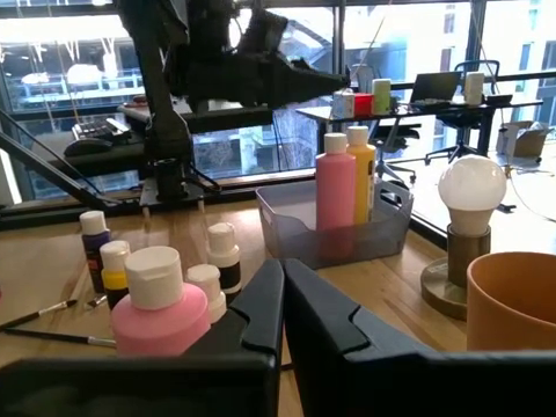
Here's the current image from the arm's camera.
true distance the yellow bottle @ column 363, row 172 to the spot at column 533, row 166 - 4.054 m.
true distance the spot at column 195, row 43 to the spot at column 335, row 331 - 0.480 m.
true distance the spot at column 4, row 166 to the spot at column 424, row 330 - 3.737 m.
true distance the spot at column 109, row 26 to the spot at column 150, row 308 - 3.731 m.
